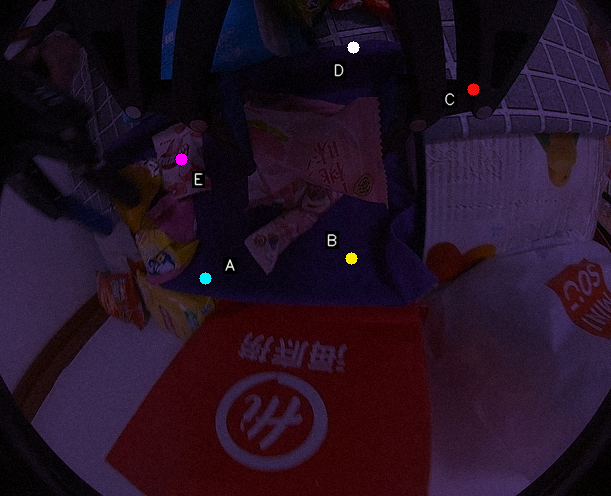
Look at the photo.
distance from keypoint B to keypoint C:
18.6 cm
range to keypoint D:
11.2 cm
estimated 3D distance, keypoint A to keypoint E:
14.6 cm
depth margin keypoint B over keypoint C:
17.0 cm
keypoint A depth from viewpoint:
26.4 cm
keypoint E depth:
18.7 cm
